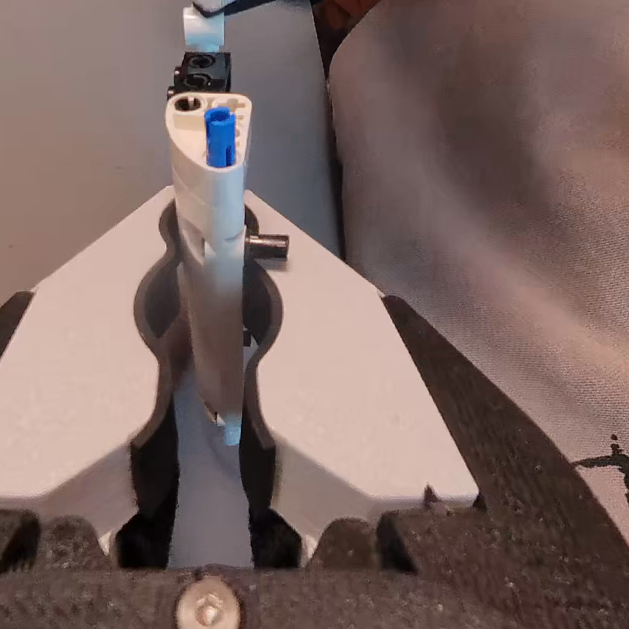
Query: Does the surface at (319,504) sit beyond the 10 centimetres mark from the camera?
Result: No
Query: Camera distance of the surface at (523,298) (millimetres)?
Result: 242 millimetres
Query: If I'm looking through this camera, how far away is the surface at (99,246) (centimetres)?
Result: 10.1 centimetres
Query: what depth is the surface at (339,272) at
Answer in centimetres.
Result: 10.4 centimetres
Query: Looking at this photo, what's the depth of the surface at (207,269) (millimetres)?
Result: 98 millimetres
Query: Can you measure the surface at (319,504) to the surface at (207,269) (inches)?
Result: 1.8 inches
